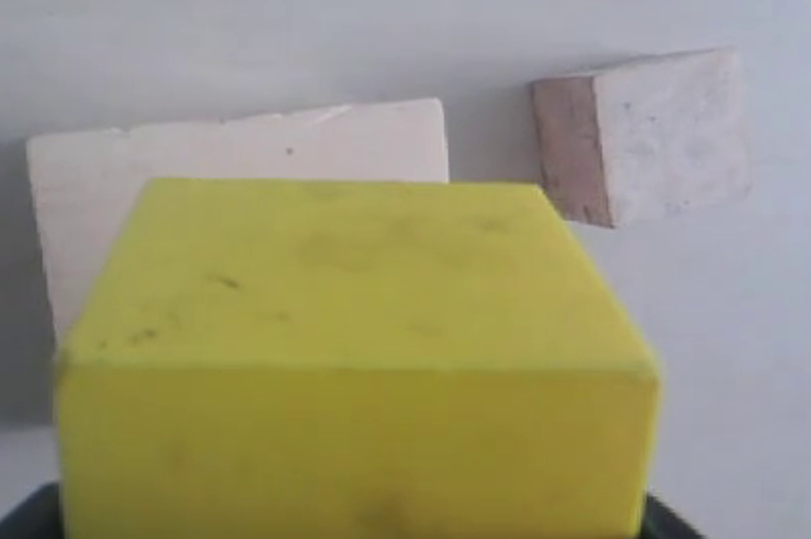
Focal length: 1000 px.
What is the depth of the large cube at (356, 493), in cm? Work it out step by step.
Physical size: about 5.7 cm
Opposite edges: (63, 493), (641, 493)
Size in pixels = 641 - 63 = 578 px
Depth = focal length * physical size / size in pixels = 1000 * 5.7 / 578 = 9.9 cm
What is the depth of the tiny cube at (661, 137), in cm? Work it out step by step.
Physical size: about 5.2 cm
Opposite edges: (542, 155), (745, 125)
Size in pixels = sqrt((745 - 542)^2 + (155 - 125)^2) = 205 px
Depth = focal length * physical size / size in pixels = 1000 * 5.2 / 205 = 25.4 cm
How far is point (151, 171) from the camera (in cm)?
18.4
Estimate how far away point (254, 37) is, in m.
0.26
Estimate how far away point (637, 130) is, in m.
0.25
